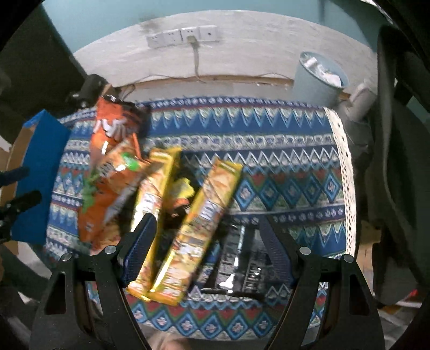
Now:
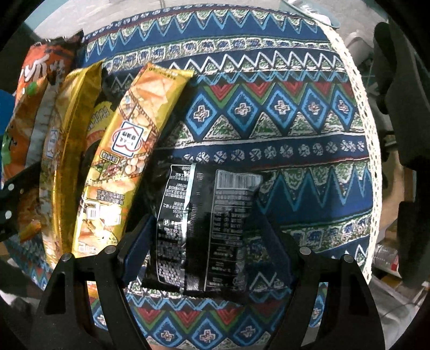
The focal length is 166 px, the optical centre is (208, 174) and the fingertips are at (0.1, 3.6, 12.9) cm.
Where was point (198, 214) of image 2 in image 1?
[244, 251]
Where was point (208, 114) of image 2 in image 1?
[249, 195]
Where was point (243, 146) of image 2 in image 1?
[268, 215]
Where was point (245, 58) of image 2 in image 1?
[273, 155]
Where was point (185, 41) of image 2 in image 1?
[234, 134]
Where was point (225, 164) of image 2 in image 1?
[257, 225]
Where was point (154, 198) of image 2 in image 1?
[219, 241]
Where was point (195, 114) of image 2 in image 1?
[241, 194]
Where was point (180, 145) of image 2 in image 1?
[232, 212]
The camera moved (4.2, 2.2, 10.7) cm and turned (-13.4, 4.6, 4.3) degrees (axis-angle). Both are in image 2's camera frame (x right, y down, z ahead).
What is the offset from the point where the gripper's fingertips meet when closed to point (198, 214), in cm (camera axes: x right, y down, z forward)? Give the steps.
Same point in image 1: (244, 251)
Lens distortion: too large to triangulate
Depth by eye ≈ 9.9 cm
Right of the camera = (x - centre x) · depth / focal length = (198 - 208) · 9.9 / 166 = -0.6 cm
Down from the camera = (y - centre y) · depth / focal length = (214 - 174) · 9.9 / 166 = 2.4 cm
Offset = (right, down, depth) - fingertips = (-0.6, 2.4, 9.9) - (0.1, 3.6, 12.9) = (-0.7, -1.2, -3.0) cm
Between the fingers? no
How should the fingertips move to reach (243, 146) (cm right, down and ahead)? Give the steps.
Same point in image 1: (268, 215)
Lens distortion: too large to triangulate
Depth by eye ≈ 13.5 cm
Right of the camera ≈ 3.0 cm
Down from the camera ≈ -2.3 cm
Offset = (right, down, depth) - fingertips = (3.0, -2.3, 13.5) - (0.1, 3.6, 12.9) = (2.9, -5.9, 0.6) cm
Between the fingers? no
